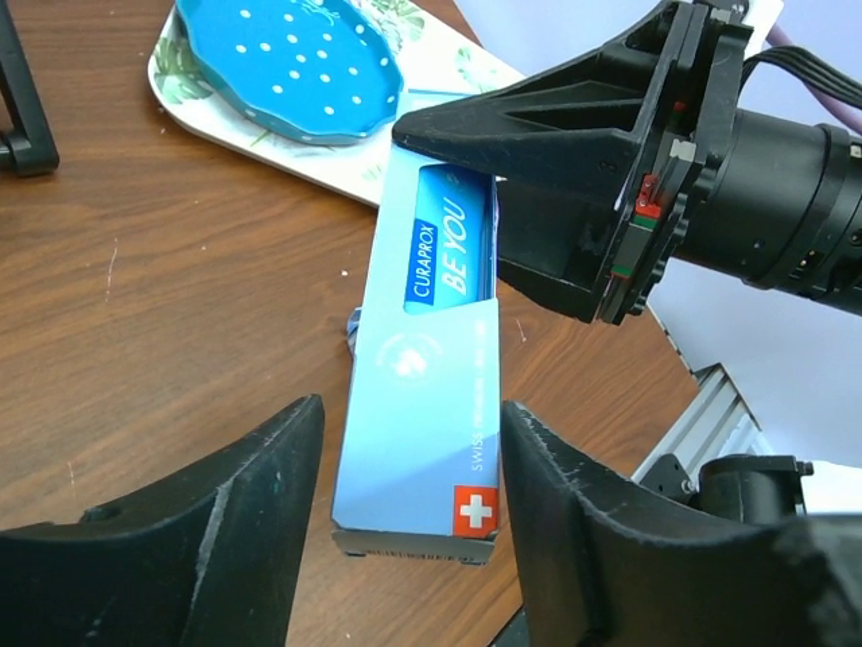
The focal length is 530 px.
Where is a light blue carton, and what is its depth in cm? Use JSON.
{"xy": [418, 481], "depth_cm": 11.6}
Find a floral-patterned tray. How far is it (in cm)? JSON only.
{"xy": [438, 59], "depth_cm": 60.0}
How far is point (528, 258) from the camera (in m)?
0.198
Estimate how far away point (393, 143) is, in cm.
17.8
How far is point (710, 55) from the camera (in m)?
0.185
